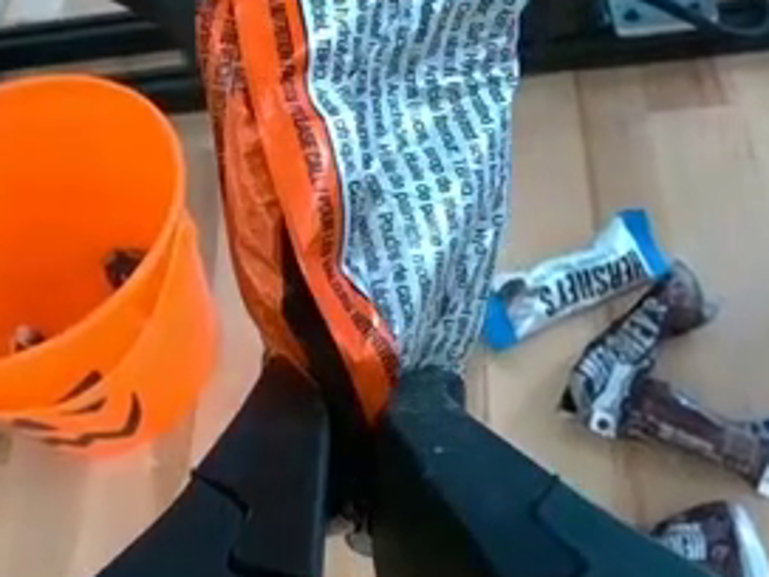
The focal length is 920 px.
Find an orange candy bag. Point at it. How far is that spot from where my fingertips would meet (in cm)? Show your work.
Where the fingertips would meet: at (372, 416), depth ≈ 10.9 cm
Orange candy bag: at (371, 151), depth ≈ 9.8 cm
Forward = object depth - fingertip depth = 9.8 - 10.9 = -1.1 cm
Right of the fingertips ≈ -0.1 cm
Down from the fingertips ≈ -3.0 cm
Total distance = sqrt(forward^2 + right^2 + down^2) = sqrt((-1.1)^2 + (-0.1)^2 + (-3.0)^2) = 3.2 cm
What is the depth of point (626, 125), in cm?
46.5
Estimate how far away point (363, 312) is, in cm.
9.6
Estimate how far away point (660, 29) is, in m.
0.472
